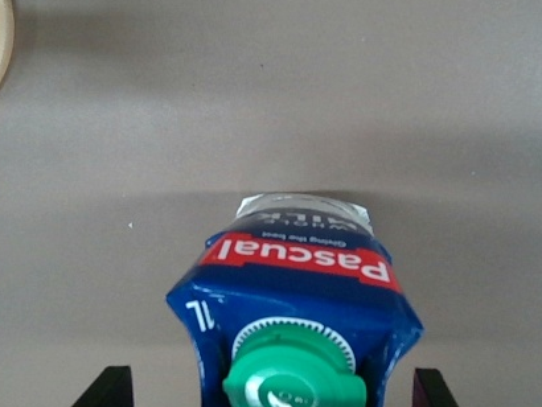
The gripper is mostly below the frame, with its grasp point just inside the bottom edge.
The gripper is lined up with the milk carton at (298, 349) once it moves 0.9 cm right and 3.1 cm up.
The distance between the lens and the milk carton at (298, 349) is 12.4 cm.
